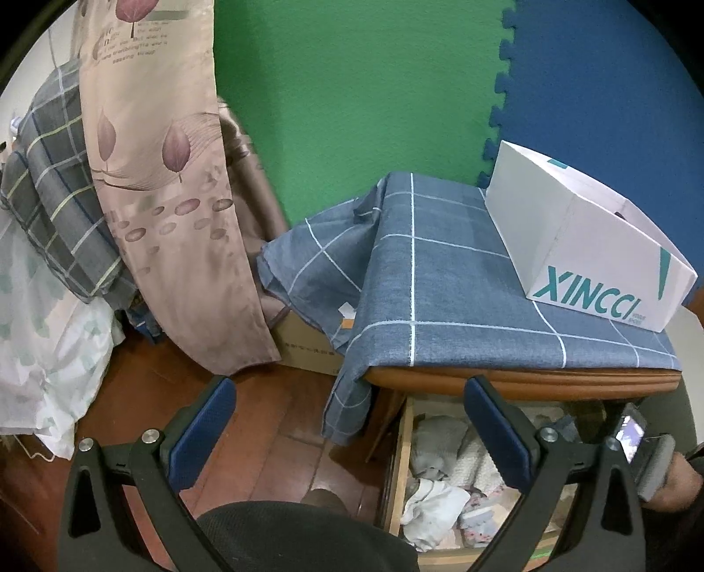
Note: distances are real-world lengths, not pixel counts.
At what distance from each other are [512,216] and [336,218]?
360 millimetres

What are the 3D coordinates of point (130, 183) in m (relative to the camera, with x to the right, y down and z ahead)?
(-0.403, -0.212, 0.341)

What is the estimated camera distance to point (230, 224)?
49.6 cm

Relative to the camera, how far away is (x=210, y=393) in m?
0.093

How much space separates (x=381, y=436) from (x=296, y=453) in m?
0.282

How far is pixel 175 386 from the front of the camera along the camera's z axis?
2.159ft

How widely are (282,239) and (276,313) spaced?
0.159m

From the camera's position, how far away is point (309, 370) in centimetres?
72.4

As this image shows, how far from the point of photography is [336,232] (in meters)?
0.508

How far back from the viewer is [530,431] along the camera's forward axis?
67 millimetres

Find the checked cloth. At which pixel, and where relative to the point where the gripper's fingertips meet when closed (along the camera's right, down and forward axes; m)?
(440, 282), offset (0.083, -0.050, 0.110)

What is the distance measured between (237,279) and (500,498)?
62.4 cm

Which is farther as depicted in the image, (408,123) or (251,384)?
(251,384)

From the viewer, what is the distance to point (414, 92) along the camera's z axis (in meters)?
0.414

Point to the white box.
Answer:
(590,247)

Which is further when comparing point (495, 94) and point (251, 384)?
point (251, 384)

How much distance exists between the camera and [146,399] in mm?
612

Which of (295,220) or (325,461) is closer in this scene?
(325,461)

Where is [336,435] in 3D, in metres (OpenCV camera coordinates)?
(-0.022, 0.212, 0.383)
